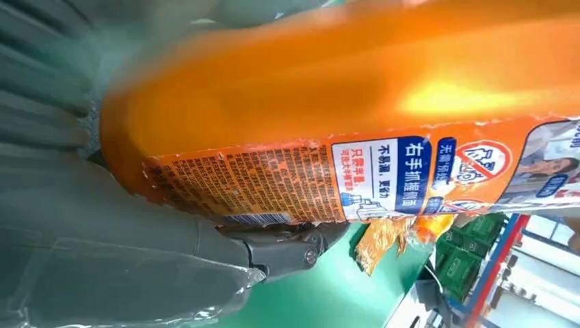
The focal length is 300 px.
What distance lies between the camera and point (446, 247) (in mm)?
2554

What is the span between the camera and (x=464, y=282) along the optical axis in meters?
2.34

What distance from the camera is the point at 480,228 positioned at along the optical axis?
2525 mm

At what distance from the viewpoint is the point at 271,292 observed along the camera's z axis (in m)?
0.35

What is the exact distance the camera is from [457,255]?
8.111 feet

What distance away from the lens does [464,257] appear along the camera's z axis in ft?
7.99

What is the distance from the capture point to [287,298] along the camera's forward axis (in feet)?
1.24

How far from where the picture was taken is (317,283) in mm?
424

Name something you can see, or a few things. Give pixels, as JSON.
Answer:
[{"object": "held bottle", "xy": [355, 103]}]
